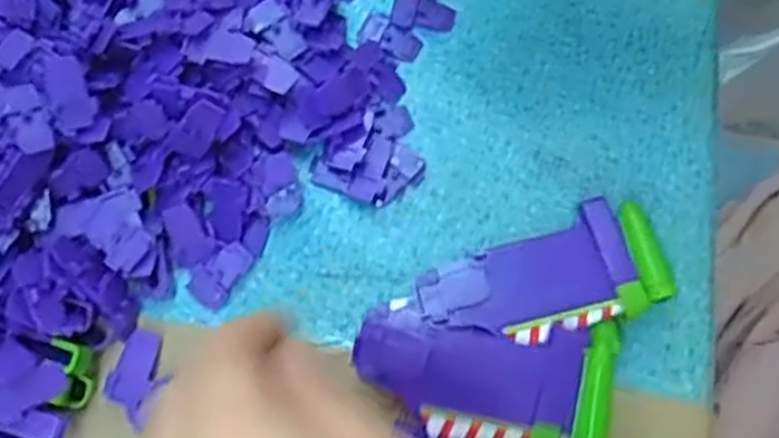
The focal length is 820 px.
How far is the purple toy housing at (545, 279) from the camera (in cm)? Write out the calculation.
Opposite edges: (424, 319), (645, 214)
Real span ≈ 9.2 cm
Apparent span = √((645 − 424)² + (319 − 214)²) = 245 px
Distance from the camera = focal length × real span / apparent span = 820 × 9.2 / 245 = 30.8 cm
